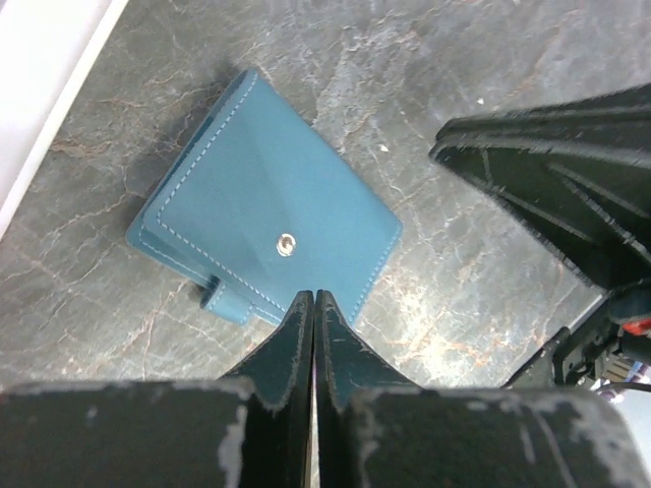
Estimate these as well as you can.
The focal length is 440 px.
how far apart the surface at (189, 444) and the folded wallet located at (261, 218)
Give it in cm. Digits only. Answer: 13.8
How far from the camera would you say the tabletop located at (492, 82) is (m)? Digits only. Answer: 0.250
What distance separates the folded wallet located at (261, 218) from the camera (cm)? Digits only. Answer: 16.6
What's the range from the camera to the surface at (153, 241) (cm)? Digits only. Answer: 14.9
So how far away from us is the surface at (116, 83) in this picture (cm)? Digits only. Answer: 15.1
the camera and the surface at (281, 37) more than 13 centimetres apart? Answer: yes
